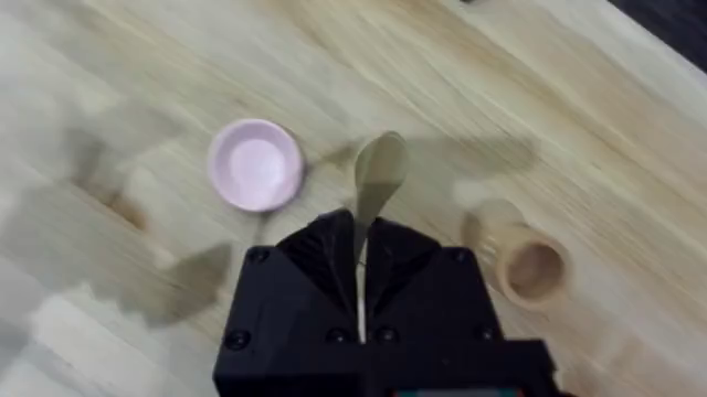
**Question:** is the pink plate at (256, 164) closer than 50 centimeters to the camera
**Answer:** yep

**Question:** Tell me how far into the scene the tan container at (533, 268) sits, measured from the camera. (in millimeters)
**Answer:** 323 millimeters

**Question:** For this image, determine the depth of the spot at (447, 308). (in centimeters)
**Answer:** 14.2 centimeters

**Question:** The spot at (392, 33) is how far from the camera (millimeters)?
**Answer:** 354 millimeters

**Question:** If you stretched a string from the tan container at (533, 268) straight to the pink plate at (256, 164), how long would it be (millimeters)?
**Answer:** 246 millimeters

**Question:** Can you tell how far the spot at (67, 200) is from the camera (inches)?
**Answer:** 14.1 inches

